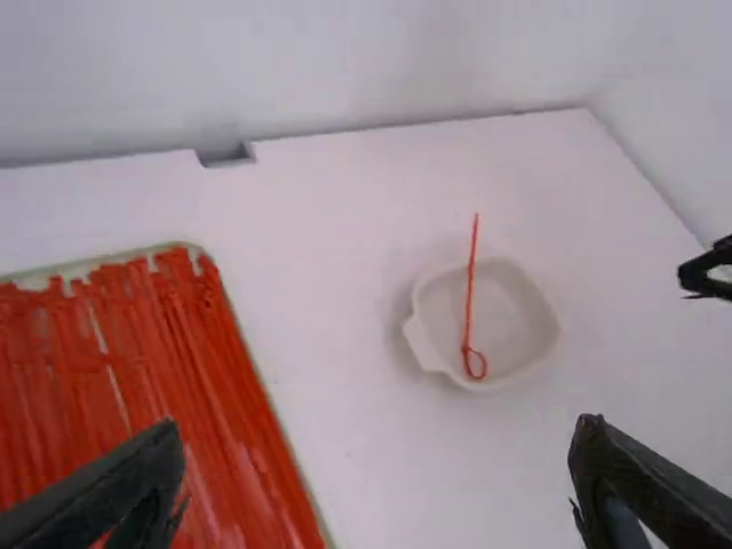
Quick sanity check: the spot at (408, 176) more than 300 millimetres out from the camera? yes
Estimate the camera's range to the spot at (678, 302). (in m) 0.730 metres
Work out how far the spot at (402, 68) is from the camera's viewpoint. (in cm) 59.9 centimetres
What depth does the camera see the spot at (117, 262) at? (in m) 0.405 metres
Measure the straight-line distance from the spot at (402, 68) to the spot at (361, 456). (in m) 0.489 metres
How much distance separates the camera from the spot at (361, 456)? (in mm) 409 millimetres
